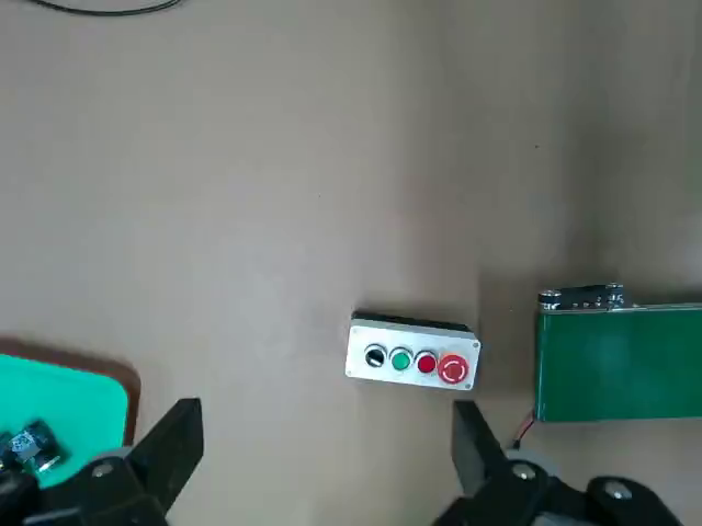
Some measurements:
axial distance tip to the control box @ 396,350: 385 millimetres
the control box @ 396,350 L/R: right
